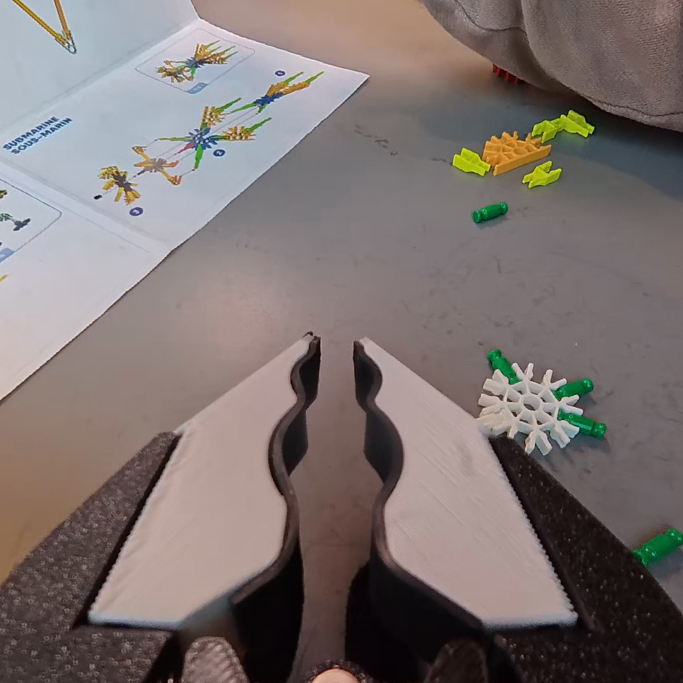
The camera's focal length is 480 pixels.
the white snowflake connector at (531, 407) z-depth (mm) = 188
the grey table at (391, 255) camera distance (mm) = 240
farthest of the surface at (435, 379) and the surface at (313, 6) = surface at (313, 6)
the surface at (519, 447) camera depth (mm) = 92
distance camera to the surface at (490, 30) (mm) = 270
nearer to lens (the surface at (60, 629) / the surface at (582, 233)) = surface at (60, 629)
